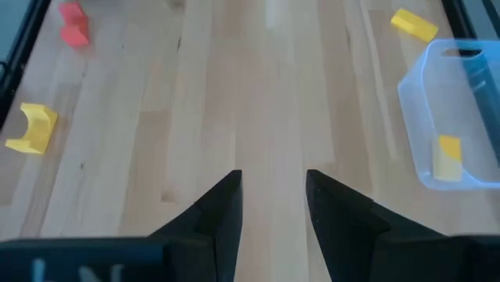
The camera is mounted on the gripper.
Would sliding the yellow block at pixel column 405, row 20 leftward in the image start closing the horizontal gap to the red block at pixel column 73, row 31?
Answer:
yes
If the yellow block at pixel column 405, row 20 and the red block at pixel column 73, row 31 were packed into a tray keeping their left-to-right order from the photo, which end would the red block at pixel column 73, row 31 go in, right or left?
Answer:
left
